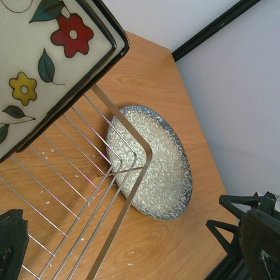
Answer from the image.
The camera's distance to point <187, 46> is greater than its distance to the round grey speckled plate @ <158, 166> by 32.0 cm.
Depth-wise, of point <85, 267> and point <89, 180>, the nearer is point <85, 267>.
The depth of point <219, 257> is 59.7 cm.
